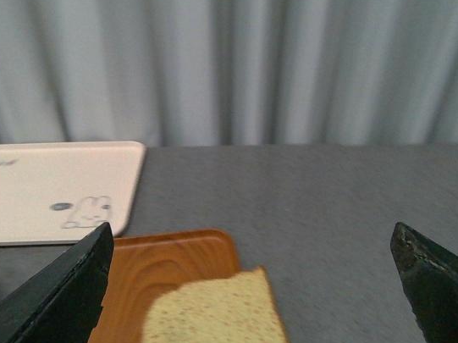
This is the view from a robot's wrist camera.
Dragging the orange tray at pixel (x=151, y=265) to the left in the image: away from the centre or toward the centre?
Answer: away from the centre
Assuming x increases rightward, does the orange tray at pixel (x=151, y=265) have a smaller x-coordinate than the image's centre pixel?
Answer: yes
